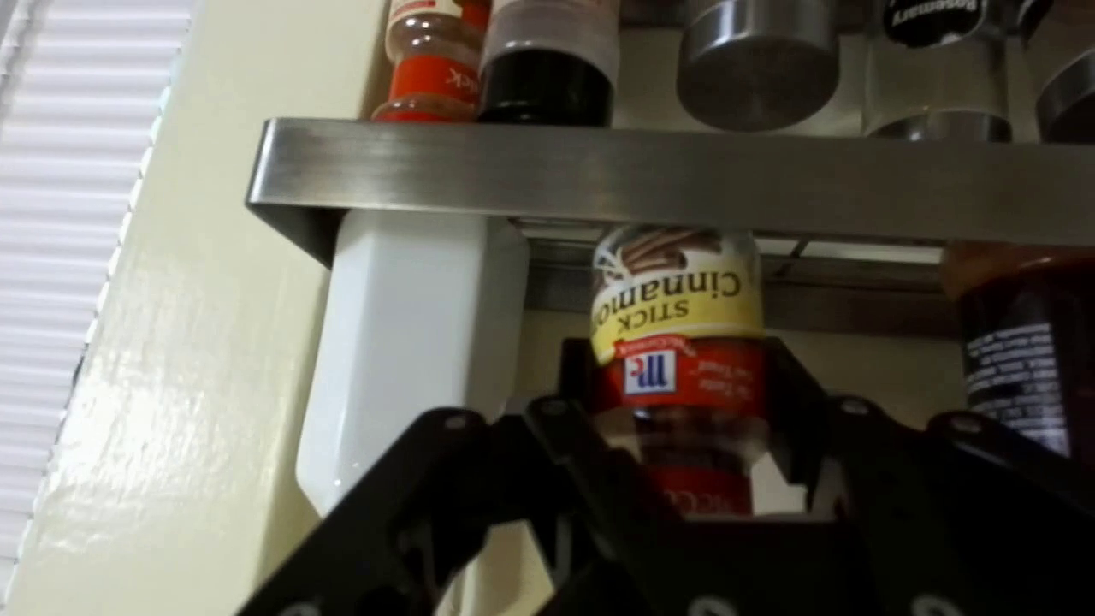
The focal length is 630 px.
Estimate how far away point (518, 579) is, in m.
0.21
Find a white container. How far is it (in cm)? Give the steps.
Position in the image: (403, 334)
Edges: (318, 350), (514, 388)
Size in pixels = sqrt((514 - 318)^2 + (388 - 350)^2) = 200 px
Real size ≈ 5.7 cm
Depth = focal length * real size / size in pixels = 630 * 5.7 / 200 = 18.0 cm
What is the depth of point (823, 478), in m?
0.12
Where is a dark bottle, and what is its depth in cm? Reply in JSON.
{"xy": [1026, 369], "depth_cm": 15.0}
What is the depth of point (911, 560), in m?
0.08
